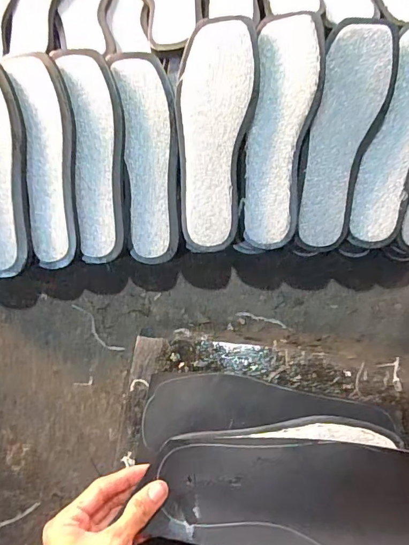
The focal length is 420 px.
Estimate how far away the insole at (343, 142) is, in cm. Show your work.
Edge pixels: (369, 18), (324, 251)
Actual size: about 27.3 cm
Apparent size = sqrt((369 - 324)^2 + (251 - 18)^2) = 237 px
Distance = focal length * actual size / apparent size = 420 * 27.3 / 237 = 48.4 cm
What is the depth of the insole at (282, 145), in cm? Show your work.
Edge pixels: (293, 13), (267, 250)
Actual size: about 27.2 cm
Apparent size = sqrt((293 - 267)^2 + (250 - 13)^2) = 238 px
Distance = focal length * actual size / apparent size = 420 * 27.2 / 238 = 48.0 cm
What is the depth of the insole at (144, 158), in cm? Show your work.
Edge pixels: (137, 52), (161, 262)
Actual size: about 25.3 cm
Apparent size = sqrt((161 - 137)^2 + (262 - 52)^2) = 211 px
Distance = focal length * actual size / apparent size = 420 * 25.3 / 211 = 50.4 cm
